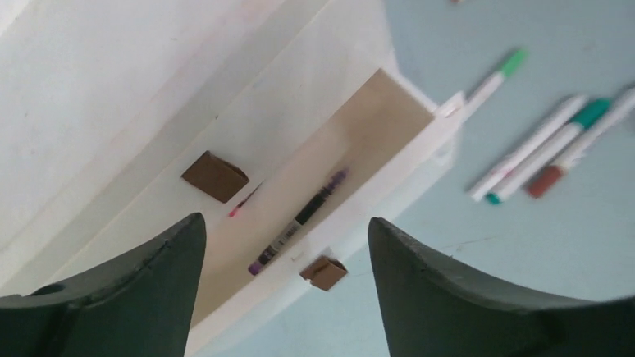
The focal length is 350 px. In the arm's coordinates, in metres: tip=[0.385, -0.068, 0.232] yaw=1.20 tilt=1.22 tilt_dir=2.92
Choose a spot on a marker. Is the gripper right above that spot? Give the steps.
Marker: pixel (595, 110)
Where the gripper would land: (333, 246)
Gap right in the image ≈ 0.195 m
Gap up in the image ≈ 0.118 m
Image right, in the arm's axes = (cos(yaw), sin(yaw)) = (cos(1.20), sin(1.20)) = (0.362, 0.932)
Image up, in the arm's axes = (-sin(yaw), cos(yaw)) = (-0.932, 0.362)
Move = gap right × image right + gap up × image up = 0.195 × (0.362, 0.932) + 0.118 × (-0.932, 0.362) = (-0.039, 0.224) m
Target = tip + move = (0.385, -0.068) + (-0.039, 0.224) = (0.346, 0.156) m
Length of the move = √((-0.039)² + 0.224²) = 0.227 m
Lined up (within 0.02 m)? 0.227 ≥ 0.02, so no
